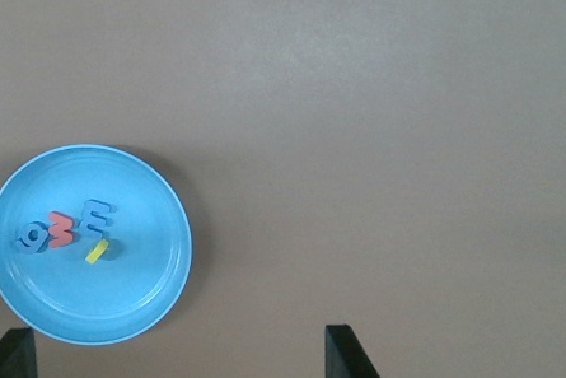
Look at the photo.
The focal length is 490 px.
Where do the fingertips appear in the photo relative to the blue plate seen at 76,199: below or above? below
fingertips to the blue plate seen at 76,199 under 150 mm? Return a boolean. false
